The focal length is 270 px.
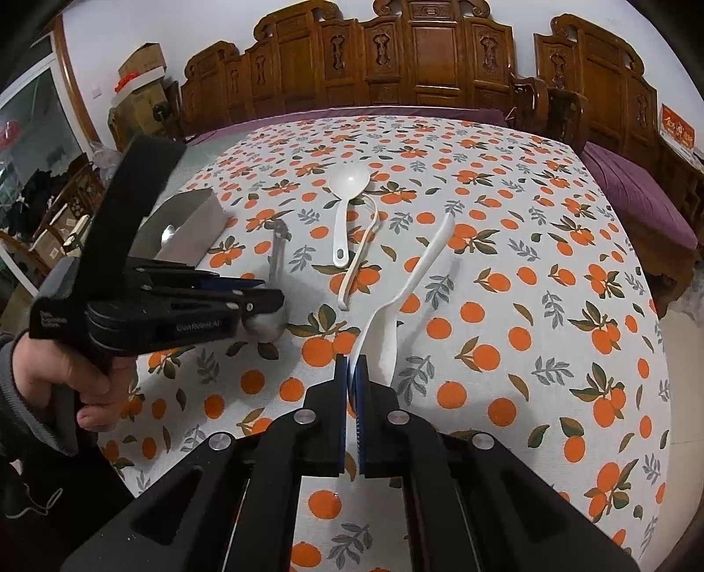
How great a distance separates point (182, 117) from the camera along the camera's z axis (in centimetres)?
142.8

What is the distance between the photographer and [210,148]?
664 mm

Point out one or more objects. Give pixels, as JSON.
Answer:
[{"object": "white rice paddle", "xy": [414, 281]}]

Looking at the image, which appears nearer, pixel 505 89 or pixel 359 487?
pixel 359 487

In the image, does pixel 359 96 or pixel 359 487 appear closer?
pixel 359 487

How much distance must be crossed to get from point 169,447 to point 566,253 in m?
0.429

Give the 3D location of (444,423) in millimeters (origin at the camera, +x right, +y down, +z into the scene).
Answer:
(62, 83, 157)

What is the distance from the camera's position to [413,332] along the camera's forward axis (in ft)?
0.665

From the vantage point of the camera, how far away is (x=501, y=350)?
18.0 cm

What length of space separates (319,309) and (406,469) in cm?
17.4

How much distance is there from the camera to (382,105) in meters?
1.025

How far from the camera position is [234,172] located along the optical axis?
470 millimetres

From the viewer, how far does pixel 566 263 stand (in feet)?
0.702

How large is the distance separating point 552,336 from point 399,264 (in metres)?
0.153

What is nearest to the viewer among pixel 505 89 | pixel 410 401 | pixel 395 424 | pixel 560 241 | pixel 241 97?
pixel 395 424

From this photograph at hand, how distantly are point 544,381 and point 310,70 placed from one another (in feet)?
5.015

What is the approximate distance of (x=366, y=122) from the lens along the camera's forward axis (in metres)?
0.534

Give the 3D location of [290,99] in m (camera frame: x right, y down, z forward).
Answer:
(-0.321, -1.063, 1.149)
